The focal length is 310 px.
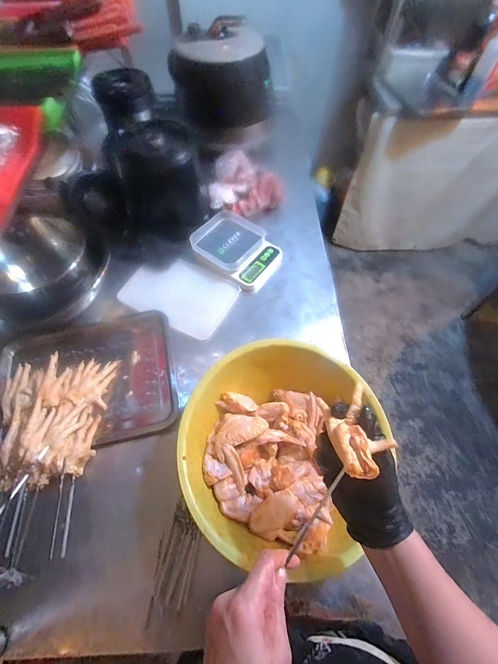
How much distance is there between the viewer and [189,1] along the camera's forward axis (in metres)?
1.28

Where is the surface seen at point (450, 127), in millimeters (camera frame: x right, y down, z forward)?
(901, -910, 1376)

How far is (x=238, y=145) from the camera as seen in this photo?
987 millimetres

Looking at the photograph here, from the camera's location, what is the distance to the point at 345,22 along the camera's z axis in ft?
4.38

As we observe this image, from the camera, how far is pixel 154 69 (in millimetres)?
1425

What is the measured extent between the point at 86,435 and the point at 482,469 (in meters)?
1.51

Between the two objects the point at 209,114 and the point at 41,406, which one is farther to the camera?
the point at 209,114

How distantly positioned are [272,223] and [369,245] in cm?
121.4

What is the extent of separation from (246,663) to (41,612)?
16.62 inches

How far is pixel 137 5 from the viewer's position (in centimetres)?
127.3

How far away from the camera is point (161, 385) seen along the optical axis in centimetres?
60.9

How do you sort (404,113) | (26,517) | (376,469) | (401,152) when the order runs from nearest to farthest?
(376,469) → (26,517) → (404,113) → (401,152)

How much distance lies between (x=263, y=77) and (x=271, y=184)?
347 millimetres

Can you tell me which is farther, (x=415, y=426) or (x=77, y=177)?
(x=415, y=426)

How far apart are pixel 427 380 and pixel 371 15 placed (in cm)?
159.0

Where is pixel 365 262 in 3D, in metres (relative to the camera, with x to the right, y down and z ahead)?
(0.646, -0.385, 1.714)

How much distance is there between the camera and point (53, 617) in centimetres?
45.7

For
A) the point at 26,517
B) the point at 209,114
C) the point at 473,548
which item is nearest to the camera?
the point at 26,517

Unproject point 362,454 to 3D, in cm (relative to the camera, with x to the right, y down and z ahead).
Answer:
(11.3, 12.2, 30.7)

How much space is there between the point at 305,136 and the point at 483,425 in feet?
5.42

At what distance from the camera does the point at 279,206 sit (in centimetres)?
91.1

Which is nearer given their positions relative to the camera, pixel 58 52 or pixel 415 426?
pixel 58 52

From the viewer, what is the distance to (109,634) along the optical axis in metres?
0.44
